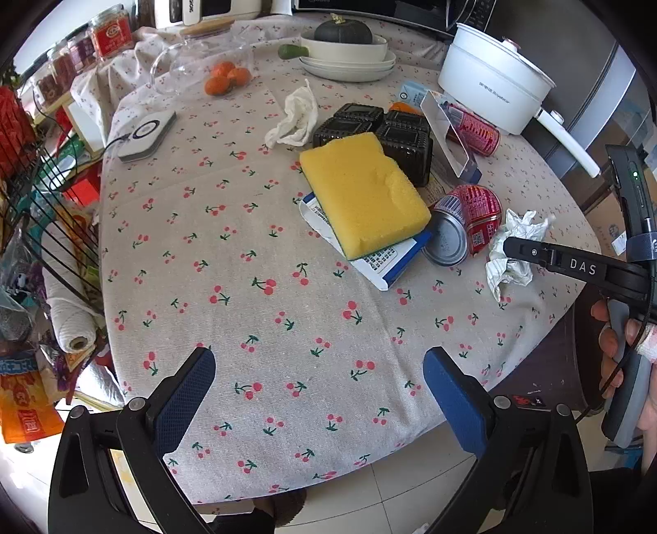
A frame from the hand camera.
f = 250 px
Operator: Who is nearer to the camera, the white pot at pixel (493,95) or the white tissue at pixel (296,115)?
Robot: white tissue
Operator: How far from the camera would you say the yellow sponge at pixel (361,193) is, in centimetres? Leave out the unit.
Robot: 15.2
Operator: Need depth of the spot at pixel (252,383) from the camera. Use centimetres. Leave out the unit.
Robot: 14.9
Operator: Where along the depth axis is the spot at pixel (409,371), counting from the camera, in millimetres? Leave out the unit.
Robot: 161
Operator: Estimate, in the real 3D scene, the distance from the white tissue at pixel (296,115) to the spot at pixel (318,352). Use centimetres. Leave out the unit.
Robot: 22.2
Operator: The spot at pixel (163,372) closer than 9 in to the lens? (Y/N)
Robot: Y.
